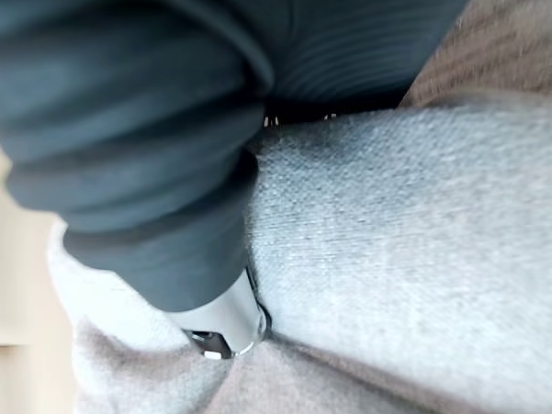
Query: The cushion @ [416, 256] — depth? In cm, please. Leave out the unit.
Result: 7.4
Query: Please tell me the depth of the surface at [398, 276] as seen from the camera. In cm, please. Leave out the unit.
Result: 7.6
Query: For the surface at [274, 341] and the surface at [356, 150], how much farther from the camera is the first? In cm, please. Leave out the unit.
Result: 2.2
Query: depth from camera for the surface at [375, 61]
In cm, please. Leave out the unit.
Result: 6.9
